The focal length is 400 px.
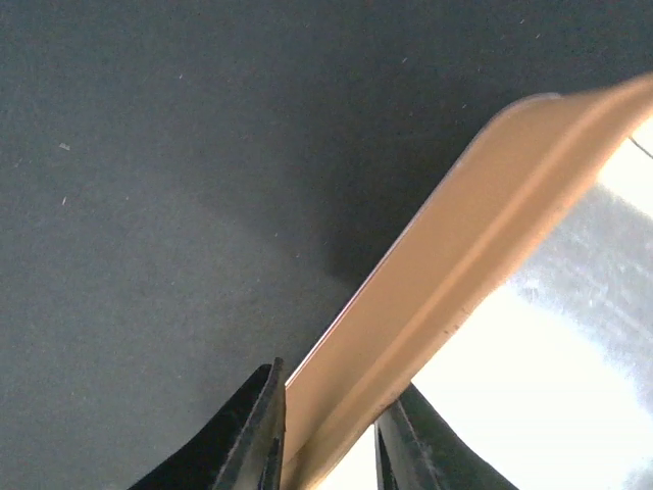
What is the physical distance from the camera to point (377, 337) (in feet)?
0.309

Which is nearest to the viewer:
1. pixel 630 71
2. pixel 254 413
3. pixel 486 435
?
pixel 254 413

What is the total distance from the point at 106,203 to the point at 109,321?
4.2cm

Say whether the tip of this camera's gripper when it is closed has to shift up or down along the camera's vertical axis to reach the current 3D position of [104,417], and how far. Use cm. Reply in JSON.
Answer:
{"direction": "down", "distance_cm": 3.1}

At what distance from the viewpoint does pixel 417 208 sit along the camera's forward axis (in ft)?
0.399

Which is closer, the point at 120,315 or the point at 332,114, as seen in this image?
the point at 332,114

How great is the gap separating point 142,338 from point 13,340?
1.93 inches

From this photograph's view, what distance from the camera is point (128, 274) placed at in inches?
5.25

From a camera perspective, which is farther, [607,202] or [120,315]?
[120,315]

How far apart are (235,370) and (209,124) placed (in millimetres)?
83

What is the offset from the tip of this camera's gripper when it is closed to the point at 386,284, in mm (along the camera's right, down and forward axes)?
(16, -23, 16)

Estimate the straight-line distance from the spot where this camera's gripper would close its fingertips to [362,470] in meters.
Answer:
0.057

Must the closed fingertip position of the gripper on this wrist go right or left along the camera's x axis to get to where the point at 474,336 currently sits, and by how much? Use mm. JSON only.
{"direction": "right", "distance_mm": 45}

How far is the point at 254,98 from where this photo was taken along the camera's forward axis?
0.380 feet

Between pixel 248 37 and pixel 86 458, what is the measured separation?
0.167m

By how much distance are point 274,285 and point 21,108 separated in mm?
94

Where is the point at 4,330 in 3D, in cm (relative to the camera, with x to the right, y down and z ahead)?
(-11.7, 3.0, 14.3)

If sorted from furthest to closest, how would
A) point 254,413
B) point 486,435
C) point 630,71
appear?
1. point 486,435
2. point 630,71
3. point 254,413

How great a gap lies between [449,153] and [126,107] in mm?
97

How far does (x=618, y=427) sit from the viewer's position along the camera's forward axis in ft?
0.431

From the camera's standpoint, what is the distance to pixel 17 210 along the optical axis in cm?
13.0

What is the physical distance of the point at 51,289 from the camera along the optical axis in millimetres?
137

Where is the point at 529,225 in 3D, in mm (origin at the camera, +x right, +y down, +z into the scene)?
(41, -5, 81)

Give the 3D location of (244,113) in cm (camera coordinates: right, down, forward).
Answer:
(-2.4, -3.9, 11.7)

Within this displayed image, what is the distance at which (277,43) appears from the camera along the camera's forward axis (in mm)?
111

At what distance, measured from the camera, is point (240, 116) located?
0.117 m

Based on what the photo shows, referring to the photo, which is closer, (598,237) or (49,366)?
(598,237)
